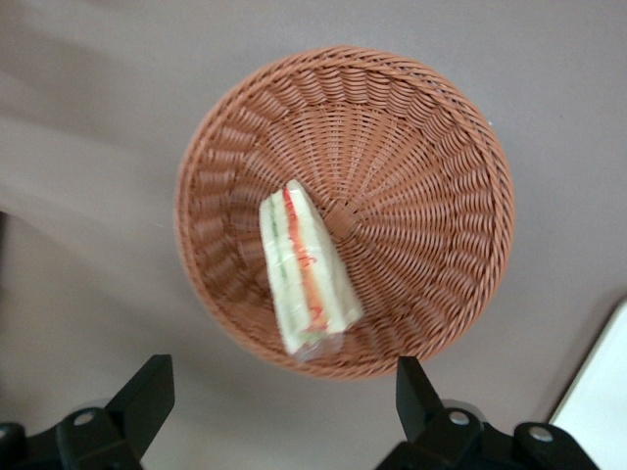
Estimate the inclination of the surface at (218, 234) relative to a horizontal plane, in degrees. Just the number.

53

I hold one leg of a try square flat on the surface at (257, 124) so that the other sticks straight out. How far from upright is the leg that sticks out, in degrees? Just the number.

59

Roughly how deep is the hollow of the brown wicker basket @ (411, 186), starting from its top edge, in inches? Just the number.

1.8

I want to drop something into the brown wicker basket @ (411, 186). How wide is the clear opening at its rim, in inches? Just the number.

10.8

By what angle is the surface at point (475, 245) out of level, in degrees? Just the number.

62

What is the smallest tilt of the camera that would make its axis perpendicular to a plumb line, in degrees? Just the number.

75

